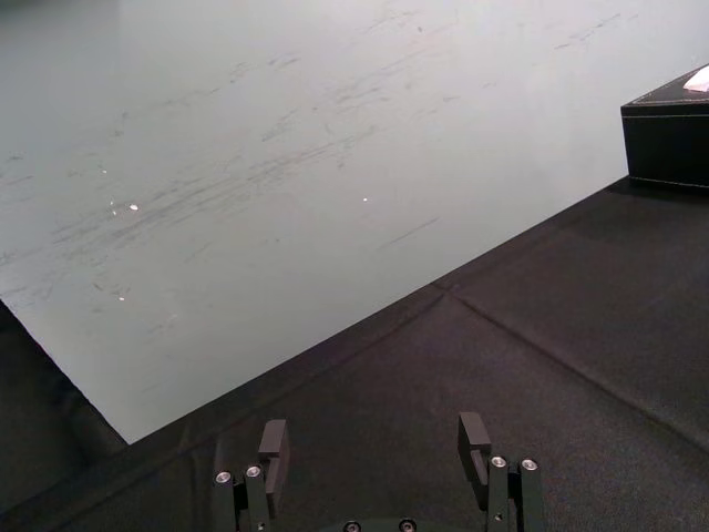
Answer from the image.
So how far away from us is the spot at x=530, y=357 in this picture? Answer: ~15.1 inches
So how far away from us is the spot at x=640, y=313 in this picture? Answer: ~14.1 inches
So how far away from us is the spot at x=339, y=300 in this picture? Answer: ~28.4 inches
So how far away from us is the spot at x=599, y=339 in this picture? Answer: ~14.0 inches
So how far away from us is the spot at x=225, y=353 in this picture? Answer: ~27.2 inches
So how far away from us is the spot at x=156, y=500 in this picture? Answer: ~17.0 inches
